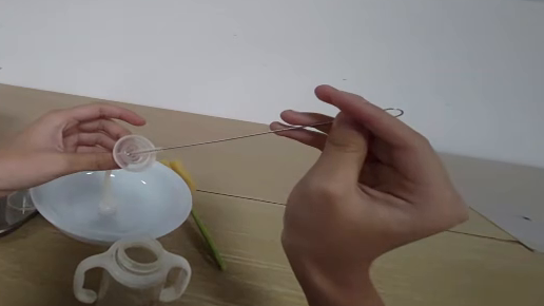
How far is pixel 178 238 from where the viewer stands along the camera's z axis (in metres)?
0.465

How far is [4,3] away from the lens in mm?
612

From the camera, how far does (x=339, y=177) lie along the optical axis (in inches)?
7.59

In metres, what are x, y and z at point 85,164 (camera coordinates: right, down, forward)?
(-0.126, 0.018, 0.225)

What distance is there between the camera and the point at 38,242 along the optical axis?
376 mm

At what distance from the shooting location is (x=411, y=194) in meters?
0.195

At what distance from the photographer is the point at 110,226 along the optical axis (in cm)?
41.5

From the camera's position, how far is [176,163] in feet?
1.767

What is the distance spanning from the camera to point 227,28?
89.4 cm

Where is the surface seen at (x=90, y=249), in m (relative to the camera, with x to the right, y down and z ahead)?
(-0.202, 0.152, 0.396)

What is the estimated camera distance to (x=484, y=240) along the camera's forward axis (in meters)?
0.746
